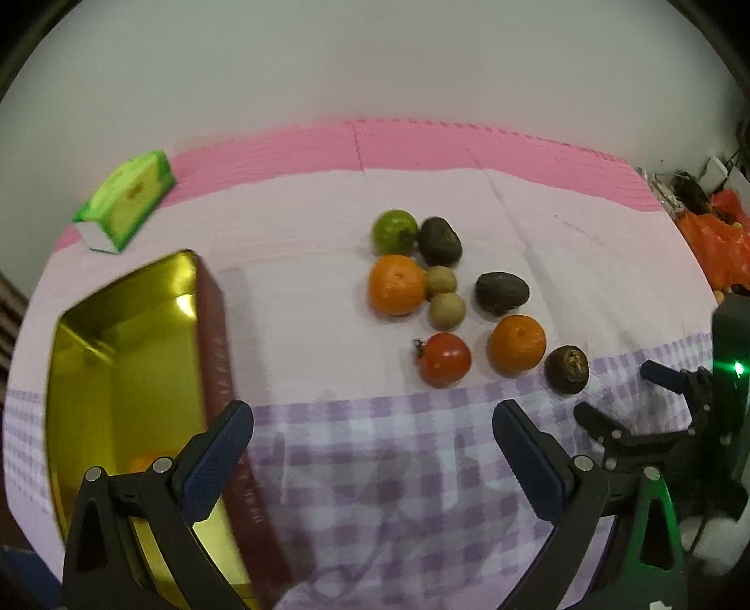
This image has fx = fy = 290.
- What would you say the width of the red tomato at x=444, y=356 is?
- roughly 3.2 cm
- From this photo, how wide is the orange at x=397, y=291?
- roughly 3.8 cm
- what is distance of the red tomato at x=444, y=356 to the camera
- roughly 16.6 cm
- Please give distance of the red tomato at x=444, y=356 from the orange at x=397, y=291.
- roughly 5.1 cm
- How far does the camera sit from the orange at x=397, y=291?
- roughly 18.3 cm
